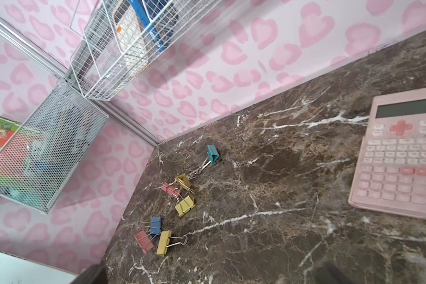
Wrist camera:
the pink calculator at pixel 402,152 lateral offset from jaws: right 23.0 centimeters
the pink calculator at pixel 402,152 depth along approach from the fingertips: 17.2 centimeters
